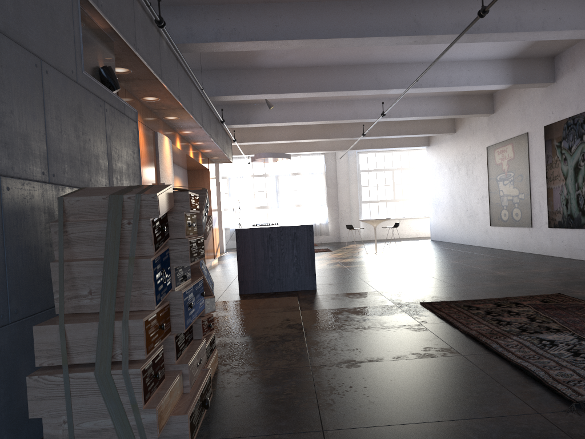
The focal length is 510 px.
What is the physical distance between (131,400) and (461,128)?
14675 mm

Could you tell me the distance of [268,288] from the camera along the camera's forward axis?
7433mm

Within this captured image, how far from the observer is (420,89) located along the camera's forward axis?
32.6 feet

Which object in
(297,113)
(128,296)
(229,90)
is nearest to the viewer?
(128,296)

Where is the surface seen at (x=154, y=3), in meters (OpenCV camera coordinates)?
(-2.09, -2.97, 6.62)

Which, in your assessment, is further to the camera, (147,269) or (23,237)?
(23,237)

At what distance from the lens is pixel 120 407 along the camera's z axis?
6.88ft

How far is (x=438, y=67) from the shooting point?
32.4 ft

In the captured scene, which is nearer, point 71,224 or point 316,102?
point 71,224

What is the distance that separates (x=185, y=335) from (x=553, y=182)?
9.37 meters

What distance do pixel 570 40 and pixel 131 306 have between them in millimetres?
9383

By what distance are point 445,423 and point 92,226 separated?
1958 millimetres

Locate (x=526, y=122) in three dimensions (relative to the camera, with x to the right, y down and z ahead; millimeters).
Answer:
(4728, -2403, 11267)

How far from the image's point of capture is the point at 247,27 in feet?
22.2

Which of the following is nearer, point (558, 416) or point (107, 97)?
point (558, 416)

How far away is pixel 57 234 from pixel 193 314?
0.92m

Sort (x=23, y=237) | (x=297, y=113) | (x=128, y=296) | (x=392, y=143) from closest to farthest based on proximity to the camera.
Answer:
(x=128, y=296) < (x=23, y=237) < (x=297, y=113) < (x=392, y=143)

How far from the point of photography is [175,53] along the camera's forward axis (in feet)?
22.1

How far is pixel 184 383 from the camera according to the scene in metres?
2.67

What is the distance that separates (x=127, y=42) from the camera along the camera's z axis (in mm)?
4508

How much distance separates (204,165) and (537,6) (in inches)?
305

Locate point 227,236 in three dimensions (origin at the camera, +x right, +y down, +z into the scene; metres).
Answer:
(-3.58, 0.24, 20.99)

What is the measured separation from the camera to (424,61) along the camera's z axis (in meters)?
9.80
